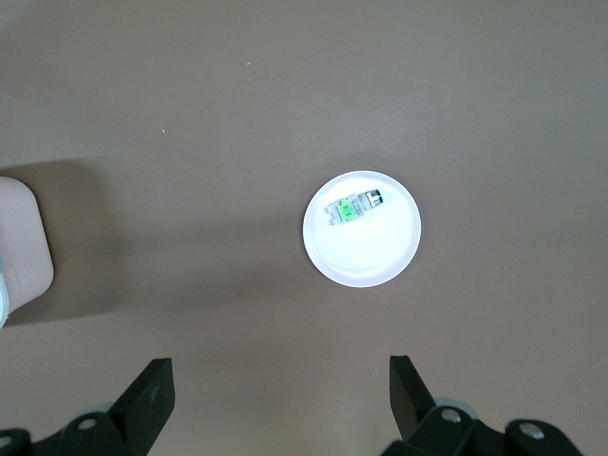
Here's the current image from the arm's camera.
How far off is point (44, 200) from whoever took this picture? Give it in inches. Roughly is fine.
About 23 inches

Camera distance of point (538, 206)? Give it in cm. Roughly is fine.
About 59 centimetres

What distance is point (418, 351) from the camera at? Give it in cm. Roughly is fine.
About 62 centimetres

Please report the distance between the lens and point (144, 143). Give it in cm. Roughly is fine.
About 57 centimetres

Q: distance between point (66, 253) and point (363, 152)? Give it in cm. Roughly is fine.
About 51 centimetres

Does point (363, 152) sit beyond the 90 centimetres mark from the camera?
No

